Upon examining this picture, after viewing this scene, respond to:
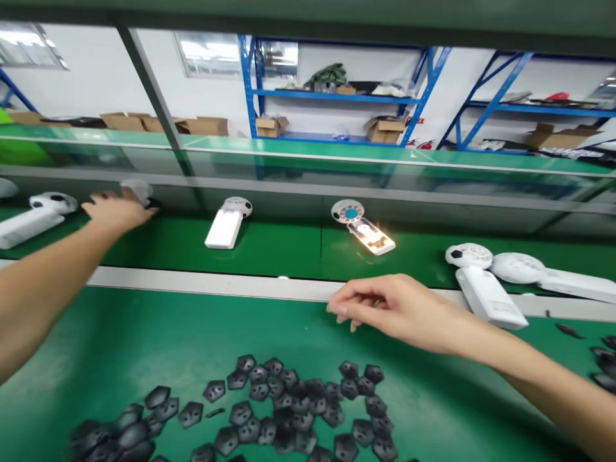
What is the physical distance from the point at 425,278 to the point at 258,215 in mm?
399

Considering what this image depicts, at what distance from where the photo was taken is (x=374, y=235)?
0.386 metres

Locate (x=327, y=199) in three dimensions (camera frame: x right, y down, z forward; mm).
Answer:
(55, -118, 557)

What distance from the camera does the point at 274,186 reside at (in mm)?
686

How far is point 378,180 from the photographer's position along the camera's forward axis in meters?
2.827

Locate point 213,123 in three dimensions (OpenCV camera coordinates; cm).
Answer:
(-119.7, -181.4, 248.0)

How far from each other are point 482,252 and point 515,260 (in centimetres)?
4.9

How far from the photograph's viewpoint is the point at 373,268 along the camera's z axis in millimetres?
376

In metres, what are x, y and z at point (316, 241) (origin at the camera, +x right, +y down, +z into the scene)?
(0.018, 0.028, 0.405)

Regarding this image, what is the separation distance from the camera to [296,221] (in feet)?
1.527

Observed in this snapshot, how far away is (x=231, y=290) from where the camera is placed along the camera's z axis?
0.953 feet

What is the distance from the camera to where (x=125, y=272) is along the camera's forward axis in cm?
30.1

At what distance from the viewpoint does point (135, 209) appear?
35.7 cm

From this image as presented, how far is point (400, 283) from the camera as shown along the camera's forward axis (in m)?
0.195

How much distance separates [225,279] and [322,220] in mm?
263
